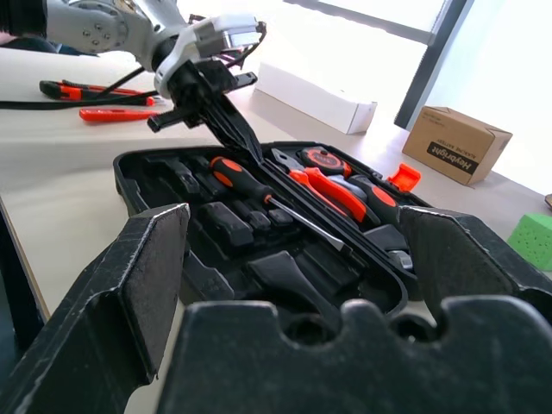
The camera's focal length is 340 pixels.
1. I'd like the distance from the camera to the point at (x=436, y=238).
0.08 meters
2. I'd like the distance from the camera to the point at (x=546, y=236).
0.35 meters
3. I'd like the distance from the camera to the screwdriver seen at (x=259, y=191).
0.30 meters
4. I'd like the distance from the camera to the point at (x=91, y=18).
0.29 meters
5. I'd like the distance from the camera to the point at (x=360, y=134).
0.68 meters
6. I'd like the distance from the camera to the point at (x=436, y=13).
0.76 meters
